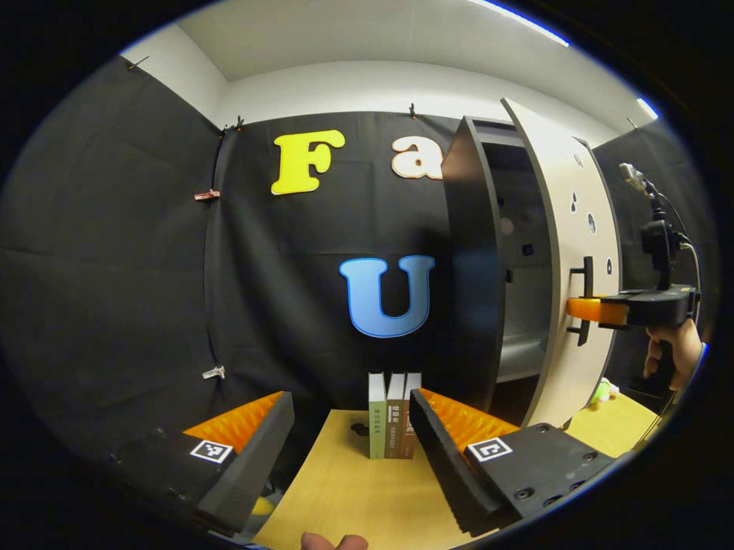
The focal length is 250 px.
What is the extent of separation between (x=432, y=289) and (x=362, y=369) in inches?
16.35

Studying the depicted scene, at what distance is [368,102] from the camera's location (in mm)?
835

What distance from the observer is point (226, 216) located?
78.8 cm

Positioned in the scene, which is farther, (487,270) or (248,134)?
(248,134)

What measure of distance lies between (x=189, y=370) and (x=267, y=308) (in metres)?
0.384

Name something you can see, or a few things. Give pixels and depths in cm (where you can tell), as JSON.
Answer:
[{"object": "table", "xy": [336, 496]}, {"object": "cabinet", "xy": [473, 251], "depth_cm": 53.3}, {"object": "small green toy", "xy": [602, 390]}]

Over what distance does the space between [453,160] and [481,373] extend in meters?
0.613

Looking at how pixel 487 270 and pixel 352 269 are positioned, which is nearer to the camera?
pixel 487 270

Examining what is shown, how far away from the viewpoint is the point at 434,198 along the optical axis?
83.9cm

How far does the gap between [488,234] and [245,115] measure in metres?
1.174

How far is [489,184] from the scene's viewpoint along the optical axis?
1.315ft

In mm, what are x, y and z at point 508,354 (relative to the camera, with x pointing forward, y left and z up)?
(543, -383, -236)

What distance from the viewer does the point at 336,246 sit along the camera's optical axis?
2.723 ft

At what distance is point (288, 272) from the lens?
0.822m

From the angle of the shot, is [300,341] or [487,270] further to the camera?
[300,341]

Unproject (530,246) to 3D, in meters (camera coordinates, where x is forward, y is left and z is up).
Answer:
(0.681, -0.547, 0.108)

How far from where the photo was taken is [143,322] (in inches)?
17.14

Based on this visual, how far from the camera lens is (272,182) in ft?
2.670
